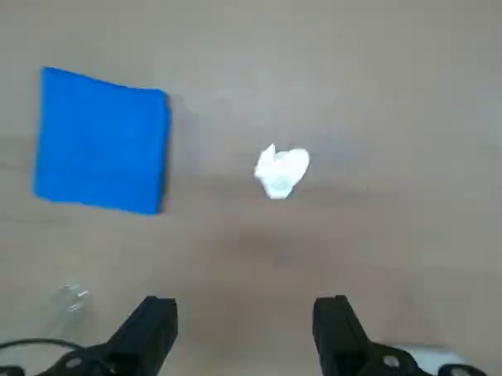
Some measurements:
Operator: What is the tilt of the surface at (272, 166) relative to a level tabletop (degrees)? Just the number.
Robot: 1
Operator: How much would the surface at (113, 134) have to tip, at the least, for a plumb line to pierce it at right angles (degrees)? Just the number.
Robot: 3
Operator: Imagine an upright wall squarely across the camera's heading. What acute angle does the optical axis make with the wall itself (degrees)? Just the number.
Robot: 9
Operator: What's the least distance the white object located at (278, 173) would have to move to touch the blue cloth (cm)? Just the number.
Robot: 13
